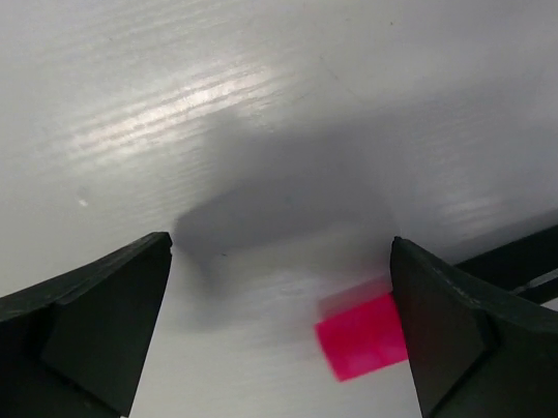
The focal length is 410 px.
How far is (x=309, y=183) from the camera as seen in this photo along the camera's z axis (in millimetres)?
146

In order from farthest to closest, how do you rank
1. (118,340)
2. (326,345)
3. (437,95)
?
(326,345) → (437,95) → (118,340)

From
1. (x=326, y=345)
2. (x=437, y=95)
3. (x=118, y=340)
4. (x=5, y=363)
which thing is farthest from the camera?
(x=326, y=345)

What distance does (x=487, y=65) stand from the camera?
0.128 meters

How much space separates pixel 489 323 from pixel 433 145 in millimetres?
78

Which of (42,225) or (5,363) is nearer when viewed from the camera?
(5,363)

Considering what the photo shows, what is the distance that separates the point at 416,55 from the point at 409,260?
6.6cm

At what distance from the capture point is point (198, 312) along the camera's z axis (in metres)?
0.167

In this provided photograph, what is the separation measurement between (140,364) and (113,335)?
0.024 m

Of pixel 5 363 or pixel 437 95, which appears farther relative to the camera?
pixel 437 95

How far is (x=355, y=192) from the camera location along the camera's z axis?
0.145 metres

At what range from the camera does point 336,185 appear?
0.476 feet

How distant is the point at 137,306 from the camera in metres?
0.123

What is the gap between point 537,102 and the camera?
0.129 m

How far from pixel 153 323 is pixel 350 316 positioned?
7.2cm

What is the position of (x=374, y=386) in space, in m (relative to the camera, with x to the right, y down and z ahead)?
(0.040, 0.074, 0.170)

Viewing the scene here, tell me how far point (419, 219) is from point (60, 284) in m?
0.114

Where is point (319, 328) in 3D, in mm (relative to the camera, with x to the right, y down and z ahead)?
(16, 47, 160)

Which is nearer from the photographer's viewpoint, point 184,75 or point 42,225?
point 184,75

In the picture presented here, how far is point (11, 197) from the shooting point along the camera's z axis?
0.160 m

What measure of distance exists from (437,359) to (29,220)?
0.154 m

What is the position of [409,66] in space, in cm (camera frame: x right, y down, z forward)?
(4.3, -4.7, 13.0)

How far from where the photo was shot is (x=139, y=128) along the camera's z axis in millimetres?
146
